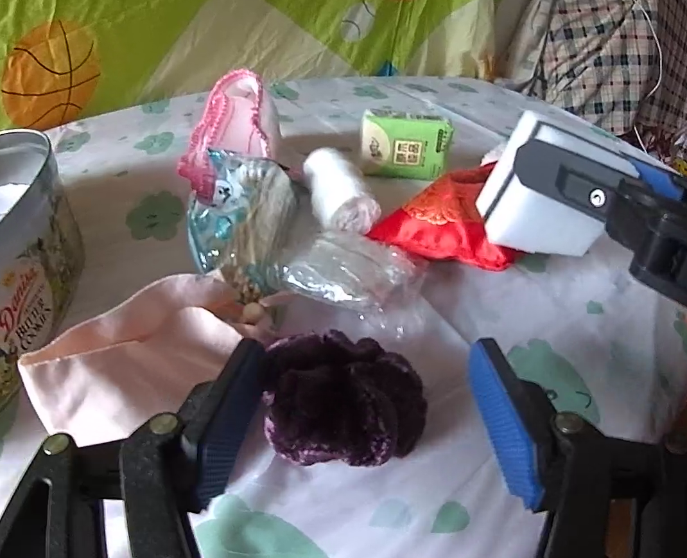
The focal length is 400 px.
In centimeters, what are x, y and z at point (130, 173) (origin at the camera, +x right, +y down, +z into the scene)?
(-18.9, -8.9, 30.0)

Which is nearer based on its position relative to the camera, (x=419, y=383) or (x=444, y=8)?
(x=419, y=383)

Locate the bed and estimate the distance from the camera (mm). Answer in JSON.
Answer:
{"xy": [572, 321], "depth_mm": 183}

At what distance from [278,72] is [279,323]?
47.8 cm

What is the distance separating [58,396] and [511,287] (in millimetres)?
214

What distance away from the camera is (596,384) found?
0.15 meters

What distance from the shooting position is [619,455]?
6.5cm

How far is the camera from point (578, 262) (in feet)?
0.72

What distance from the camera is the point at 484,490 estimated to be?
0.391 ft

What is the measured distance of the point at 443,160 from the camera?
0.932ft

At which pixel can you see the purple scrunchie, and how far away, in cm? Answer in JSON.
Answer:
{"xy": [343, 400], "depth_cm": 11.6}

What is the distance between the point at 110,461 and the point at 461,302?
170mm

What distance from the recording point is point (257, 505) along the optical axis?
0.12m

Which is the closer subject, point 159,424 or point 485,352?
point 159,424

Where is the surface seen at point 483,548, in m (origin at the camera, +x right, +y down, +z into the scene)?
(0.044, 0.091, 0.102)

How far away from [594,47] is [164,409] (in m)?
0.92

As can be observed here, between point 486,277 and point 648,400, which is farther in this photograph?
point 486,277

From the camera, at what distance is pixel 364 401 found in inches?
4.46

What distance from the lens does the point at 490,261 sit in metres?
0.18
